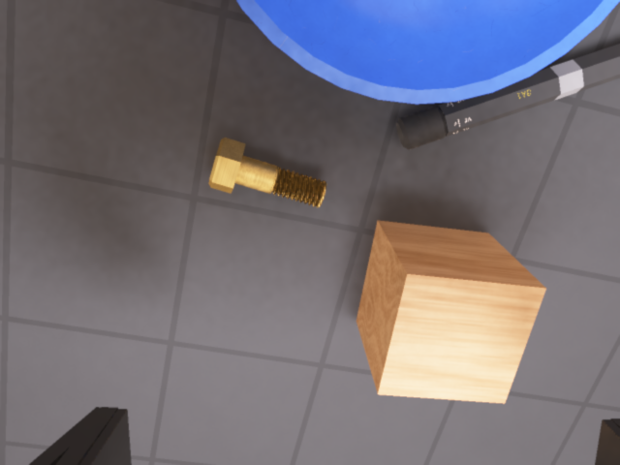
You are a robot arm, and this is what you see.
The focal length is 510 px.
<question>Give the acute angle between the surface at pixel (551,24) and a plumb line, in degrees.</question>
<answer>28 degrees</answer>
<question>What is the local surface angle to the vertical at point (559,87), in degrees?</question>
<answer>89 degrees</answer>
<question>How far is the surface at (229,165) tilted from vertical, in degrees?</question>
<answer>89 degrees</answer>
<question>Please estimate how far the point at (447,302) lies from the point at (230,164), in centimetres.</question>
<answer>6.4 cm</answer>
